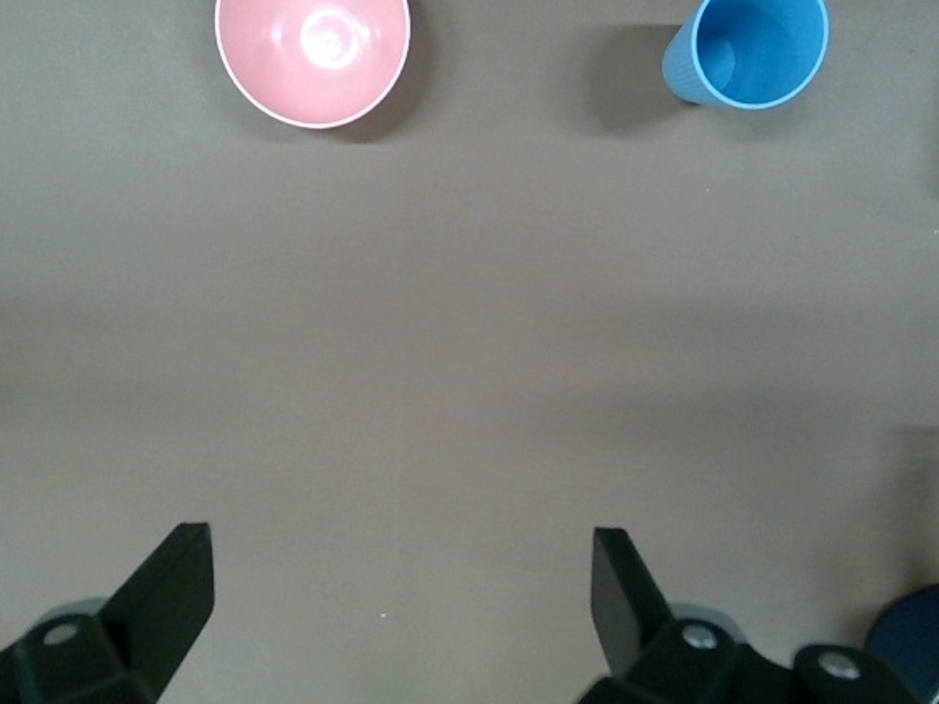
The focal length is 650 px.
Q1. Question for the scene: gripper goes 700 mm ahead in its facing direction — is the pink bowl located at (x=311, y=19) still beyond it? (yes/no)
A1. No.

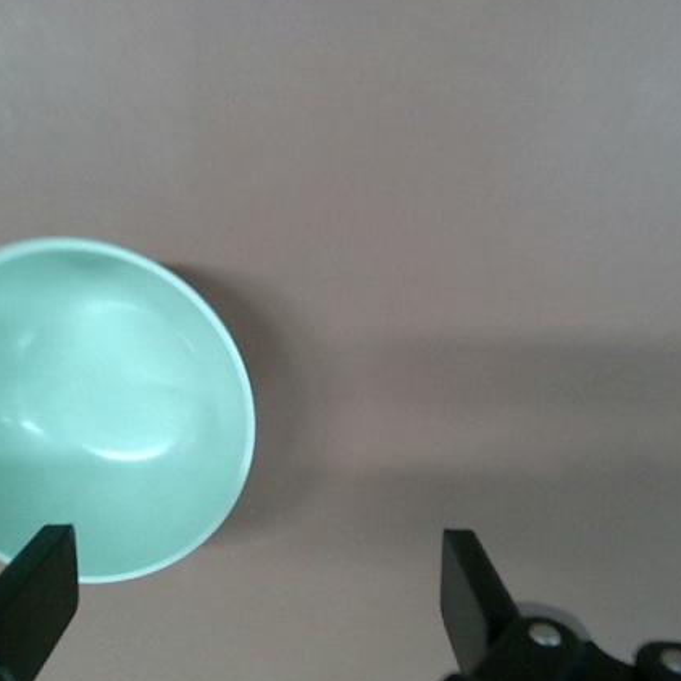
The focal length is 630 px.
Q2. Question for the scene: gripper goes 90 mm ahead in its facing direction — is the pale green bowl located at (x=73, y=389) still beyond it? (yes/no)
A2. Yes.

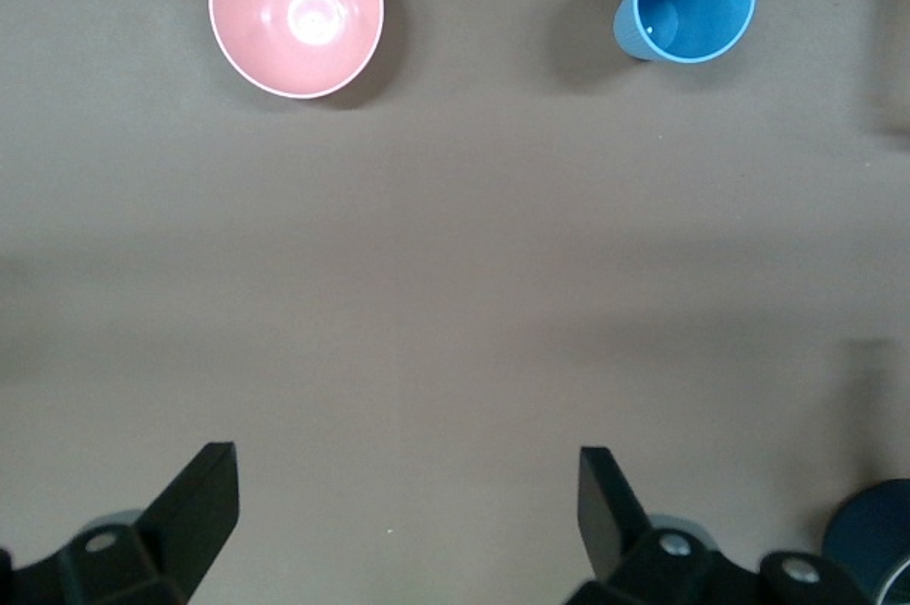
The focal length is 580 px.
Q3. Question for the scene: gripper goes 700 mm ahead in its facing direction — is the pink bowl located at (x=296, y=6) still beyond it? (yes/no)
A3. No.

